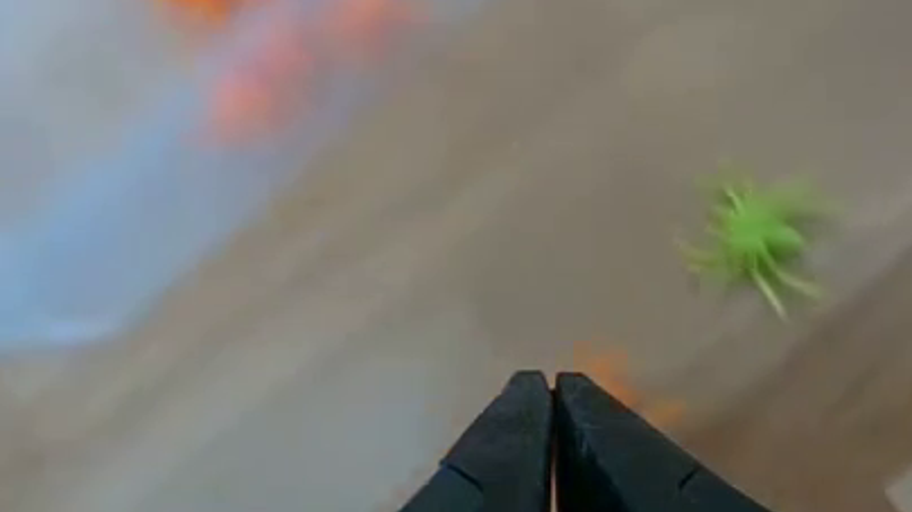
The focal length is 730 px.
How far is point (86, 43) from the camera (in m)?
0.20
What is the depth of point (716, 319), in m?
0.16
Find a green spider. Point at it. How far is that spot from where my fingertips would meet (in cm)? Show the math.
Where the fingertips would meet: at (556, 412), depth ≈ 11.0 cm
Green spider: at (757, 242), depth ≈ 16.2 cm
Ahead = object depth - fingertip depth = 16.2 - 11.0 = 5.2 cm
Right of the fingertips ≈ 4.9 cm
Down from the fingertips ≈ -2.8 cm
Distance = sqrt(ahead^2 + right^2 + down^2) = sqrt(5.2^2 + 4.9^2 + (-2.8)^2) = 7.7 cm
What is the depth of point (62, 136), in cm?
20.2
